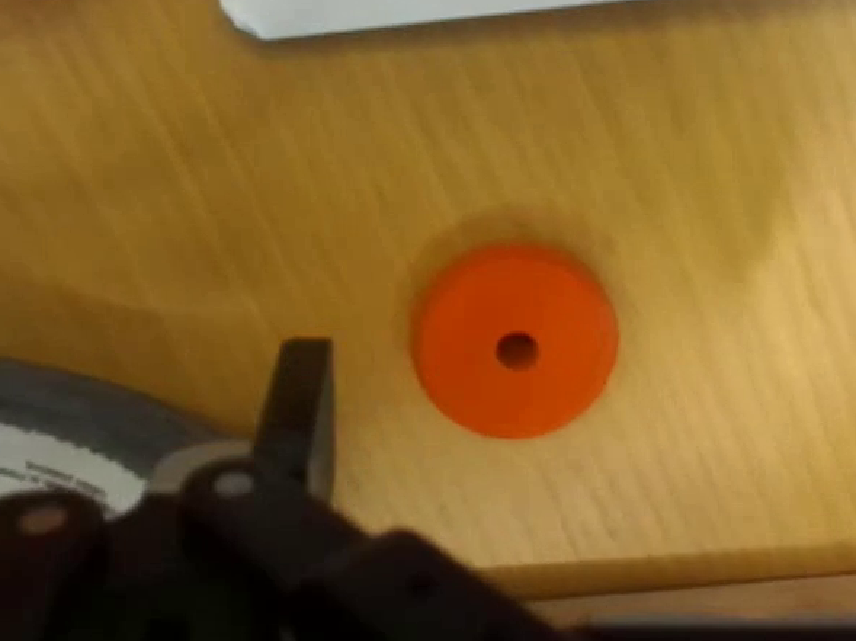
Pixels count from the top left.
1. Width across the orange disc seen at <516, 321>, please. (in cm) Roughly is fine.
4 centimeters
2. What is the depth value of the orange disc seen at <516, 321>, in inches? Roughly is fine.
8 inches
